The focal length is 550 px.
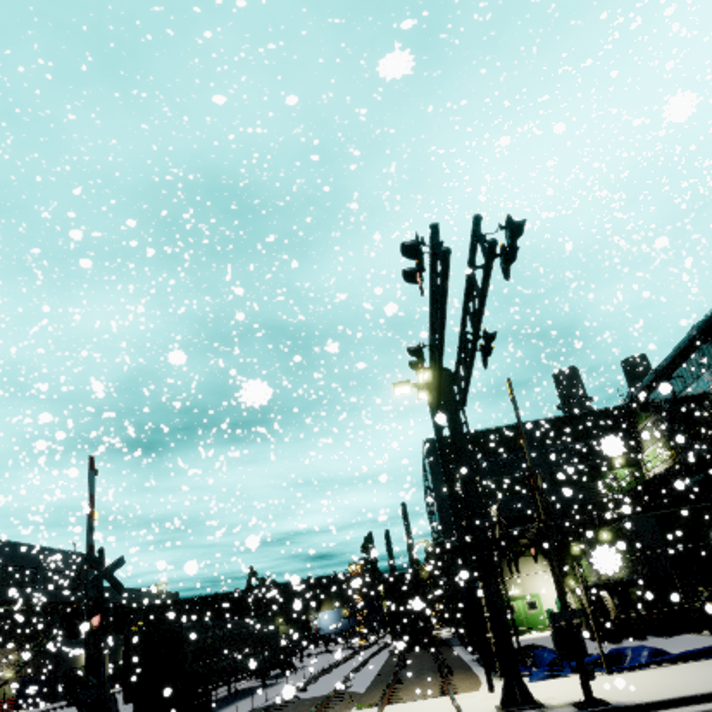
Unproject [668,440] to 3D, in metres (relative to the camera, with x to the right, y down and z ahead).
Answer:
(21.49, 5.91, 37.26)

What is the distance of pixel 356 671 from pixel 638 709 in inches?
798

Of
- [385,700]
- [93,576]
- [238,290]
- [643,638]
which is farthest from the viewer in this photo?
[643,638]

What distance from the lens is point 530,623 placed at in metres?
37.8

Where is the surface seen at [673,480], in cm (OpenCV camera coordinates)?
(2087, 824, 3548)

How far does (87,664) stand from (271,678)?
32.5 metres

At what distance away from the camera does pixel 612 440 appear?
4.55 metres

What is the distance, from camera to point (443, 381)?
1623 cm

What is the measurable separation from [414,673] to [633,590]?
40.0ft

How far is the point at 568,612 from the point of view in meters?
12.2

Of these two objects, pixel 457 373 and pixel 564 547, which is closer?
pixel 564 547

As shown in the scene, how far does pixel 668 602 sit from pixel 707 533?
3.80 m

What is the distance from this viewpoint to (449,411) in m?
15.8

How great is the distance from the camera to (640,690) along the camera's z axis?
40.6ft

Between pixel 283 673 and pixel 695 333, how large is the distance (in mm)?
35701

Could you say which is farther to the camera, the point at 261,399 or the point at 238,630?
the point at 238,630

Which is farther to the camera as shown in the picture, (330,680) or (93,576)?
(330,680)

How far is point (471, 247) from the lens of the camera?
10728mm

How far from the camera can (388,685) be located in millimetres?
19202

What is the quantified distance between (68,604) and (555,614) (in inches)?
2615

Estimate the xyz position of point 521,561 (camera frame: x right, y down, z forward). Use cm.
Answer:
(1221, 1516, 3964)

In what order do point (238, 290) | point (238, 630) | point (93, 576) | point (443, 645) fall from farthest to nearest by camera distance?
1. point (443, 645)
2. point (238, 630)
3. point (93, 576)
4. point (238, 290)

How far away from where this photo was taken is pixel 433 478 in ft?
140
